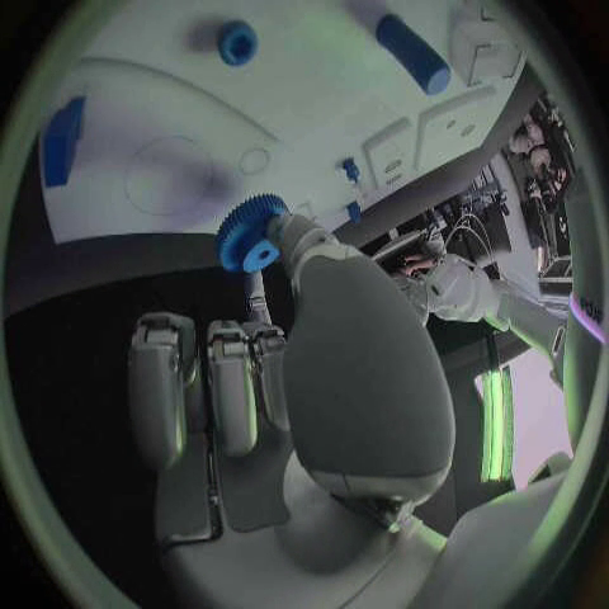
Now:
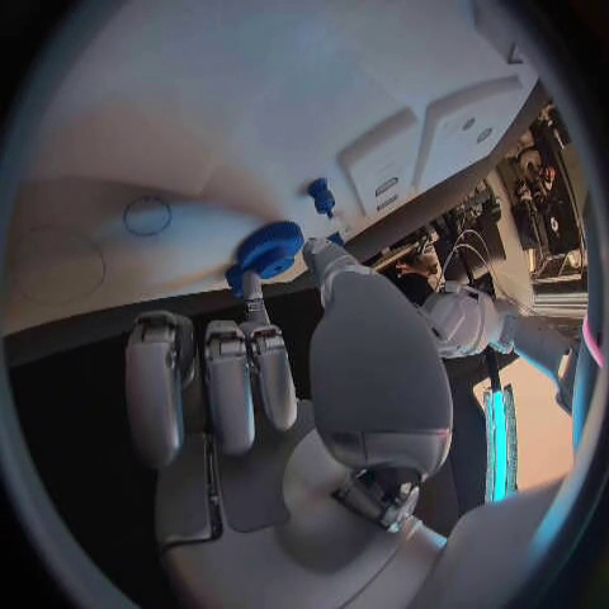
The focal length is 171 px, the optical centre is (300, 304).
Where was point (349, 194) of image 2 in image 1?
[367, 170]
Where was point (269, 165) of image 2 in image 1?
[325, 145]
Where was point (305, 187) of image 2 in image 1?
[339, 162]
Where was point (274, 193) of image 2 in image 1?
[323, 163]
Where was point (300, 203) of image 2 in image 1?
[336, 173]
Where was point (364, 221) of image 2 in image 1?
[378, 192]
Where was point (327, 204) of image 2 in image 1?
[355, 174]
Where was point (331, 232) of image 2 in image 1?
[352, 200]
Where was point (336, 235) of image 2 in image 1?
[355, 203]
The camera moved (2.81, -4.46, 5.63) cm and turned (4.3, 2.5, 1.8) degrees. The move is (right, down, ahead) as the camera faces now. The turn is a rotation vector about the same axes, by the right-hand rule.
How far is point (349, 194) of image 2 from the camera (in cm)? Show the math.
In image 1: (367, 170)
Lens distortion: too large to triangulate
Depth by eye ≈ 13.1 cm
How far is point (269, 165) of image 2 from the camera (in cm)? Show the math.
In image 1: (325, 145)
Lens distortion: too large to triangulate
Depth by eye ≈ 7.3 cm
